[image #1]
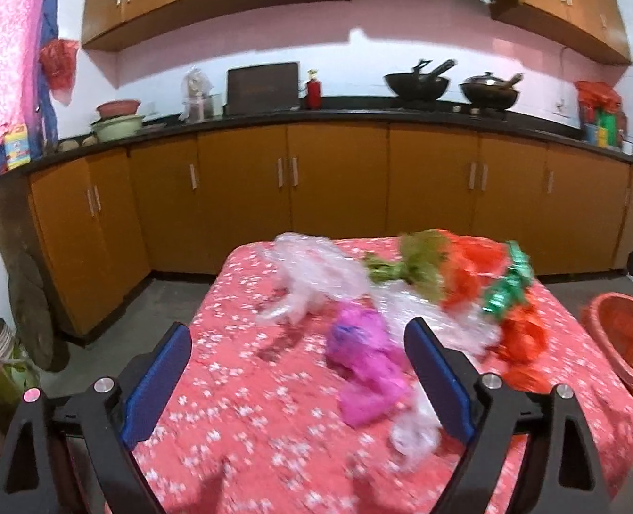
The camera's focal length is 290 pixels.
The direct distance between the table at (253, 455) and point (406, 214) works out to 105.4 centimetres.
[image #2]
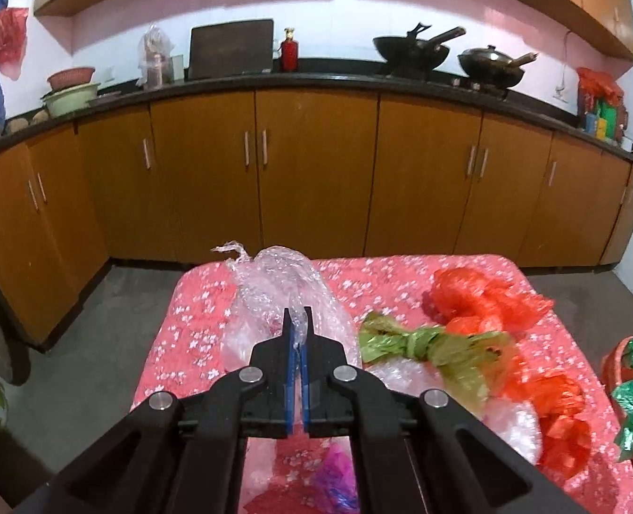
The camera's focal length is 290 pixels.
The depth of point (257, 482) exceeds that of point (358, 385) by 10.4 centimetres.
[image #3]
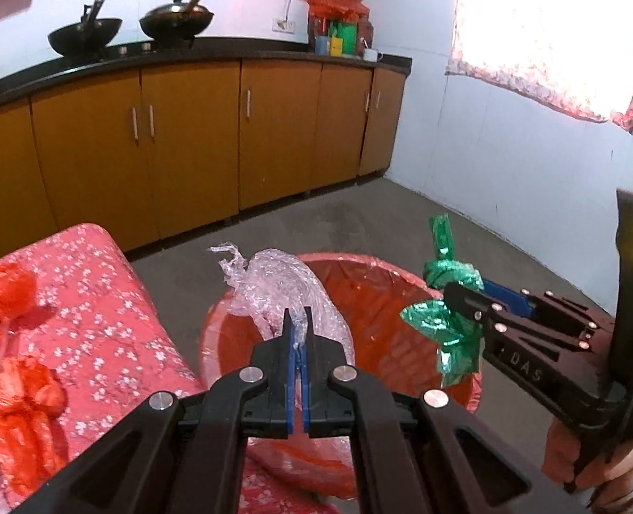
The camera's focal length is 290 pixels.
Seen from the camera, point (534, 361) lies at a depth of 9.4 centimetres.
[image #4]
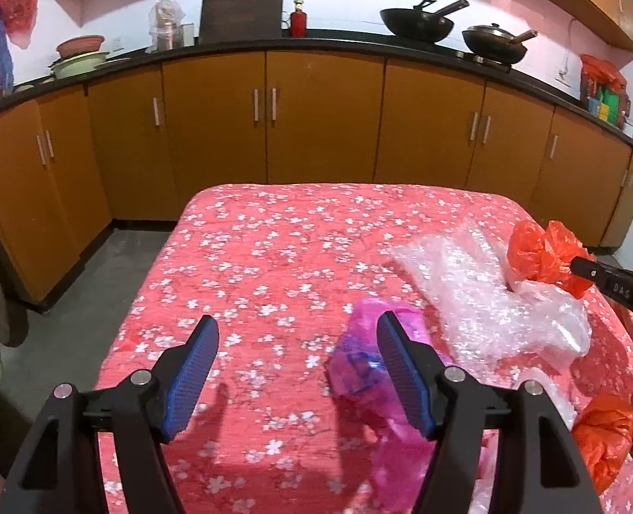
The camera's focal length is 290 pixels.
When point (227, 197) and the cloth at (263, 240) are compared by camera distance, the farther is point (227, 197).
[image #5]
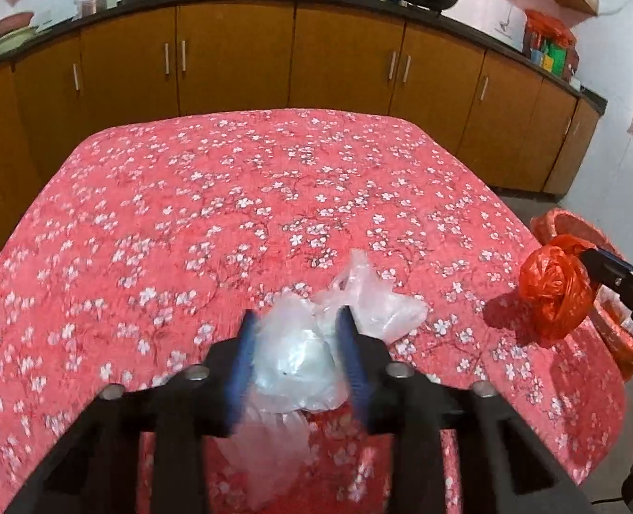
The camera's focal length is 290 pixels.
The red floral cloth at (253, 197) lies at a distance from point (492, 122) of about 128.1 centimetres.
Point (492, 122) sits 102.8 centimetres from the camera.
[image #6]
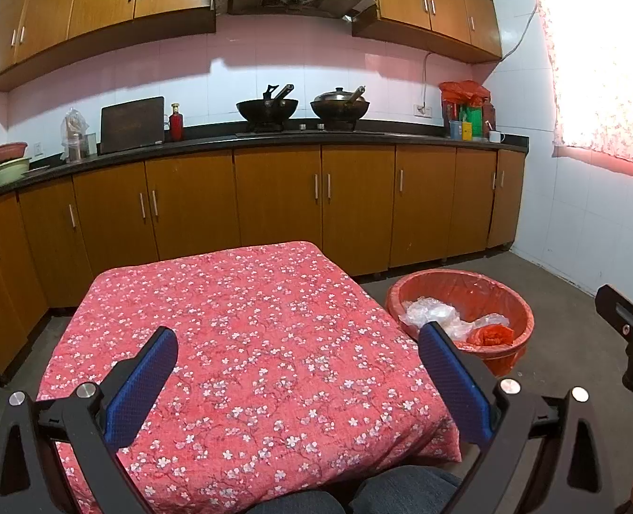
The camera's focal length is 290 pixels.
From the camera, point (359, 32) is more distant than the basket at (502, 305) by 92.5 centimetres.
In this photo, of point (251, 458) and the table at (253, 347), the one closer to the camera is point (251, 458).
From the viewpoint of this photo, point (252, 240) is 126.8 centimetres away.
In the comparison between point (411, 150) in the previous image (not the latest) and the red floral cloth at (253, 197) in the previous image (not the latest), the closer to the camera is the red floral cloth at (253, 197) in the previous image (not the latest).
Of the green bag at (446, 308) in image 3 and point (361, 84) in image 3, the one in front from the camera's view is the green bag at (446, 308) in image 3.
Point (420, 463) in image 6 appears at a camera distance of 31.2 centimetres.
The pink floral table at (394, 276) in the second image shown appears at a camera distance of 40.3 centimetres.
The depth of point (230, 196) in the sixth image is 116.4 centimetres.
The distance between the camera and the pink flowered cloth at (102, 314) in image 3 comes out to 23.8 centimetres.
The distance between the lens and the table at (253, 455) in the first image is 19.5 centimetres.
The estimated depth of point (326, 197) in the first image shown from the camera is 110.6 centimetres.
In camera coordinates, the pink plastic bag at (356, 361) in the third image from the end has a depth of 14.9 centimetres.
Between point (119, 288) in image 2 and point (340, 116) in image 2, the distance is 113.9 centimetres.
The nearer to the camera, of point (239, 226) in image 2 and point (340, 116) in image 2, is point (340, 116) in image 2.
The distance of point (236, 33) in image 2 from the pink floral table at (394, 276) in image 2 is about 133.5 centimetres.
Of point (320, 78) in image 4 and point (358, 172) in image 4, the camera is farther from point (358, 172) in image 4.
